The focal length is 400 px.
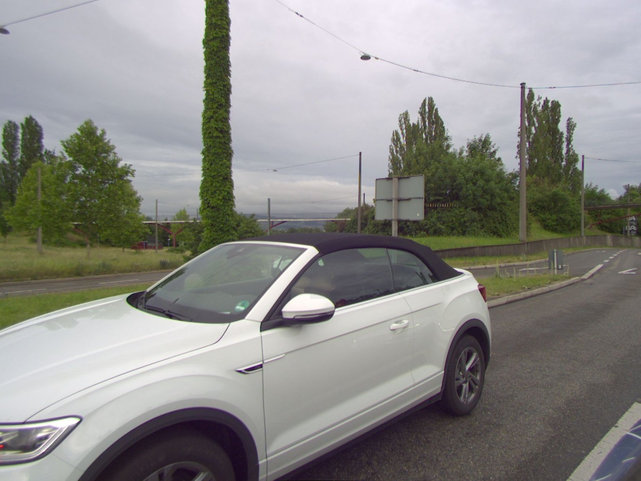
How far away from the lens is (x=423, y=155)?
113 ft

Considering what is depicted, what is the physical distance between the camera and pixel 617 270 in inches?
736

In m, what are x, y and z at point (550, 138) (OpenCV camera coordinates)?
(39.54, -16.95, 68.32)

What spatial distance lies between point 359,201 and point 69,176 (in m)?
26.3

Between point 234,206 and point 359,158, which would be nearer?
point 234,206

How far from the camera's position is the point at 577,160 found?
213 ft

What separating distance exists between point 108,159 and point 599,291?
1300 inches

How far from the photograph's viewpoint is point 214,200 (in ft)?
46.4

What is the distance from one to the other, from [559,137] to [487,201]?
2304 inches

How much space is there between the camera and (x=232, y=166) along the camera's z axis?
48.5 ft

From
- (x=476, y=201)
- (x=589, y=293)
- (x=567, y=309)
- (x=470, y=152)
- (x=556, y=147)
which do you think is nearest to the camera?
(x=567, y=309)

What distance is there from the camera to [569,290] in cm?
1172

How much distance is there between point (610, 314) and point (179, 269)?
27.5 feet

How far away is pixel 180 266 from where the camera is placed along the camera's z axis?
3287 millimetres

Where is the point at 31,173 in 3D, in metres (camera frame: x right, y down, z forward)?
(-37.01, -8.24, 50.72)

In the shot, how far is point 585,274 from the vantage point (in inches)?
666

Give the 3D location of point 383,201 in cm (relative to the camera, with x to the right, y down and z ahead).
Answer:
(235, -137, 1467)

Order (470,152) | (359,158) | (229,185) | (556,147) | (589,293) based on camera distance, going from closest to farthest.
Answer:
1. (589,293)
2. (229,185)
3. (470,152)
4. (359,158)
5. (556,147)

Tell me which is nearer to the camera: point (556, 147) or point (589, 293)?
point (589, 293)

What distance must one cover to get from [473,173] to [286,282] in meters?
32.0

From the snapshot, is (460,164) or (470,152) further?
(470,152)

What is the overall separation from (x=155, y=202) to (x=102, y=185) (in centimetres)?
4876

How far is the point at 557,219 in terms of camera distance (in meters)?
45.7
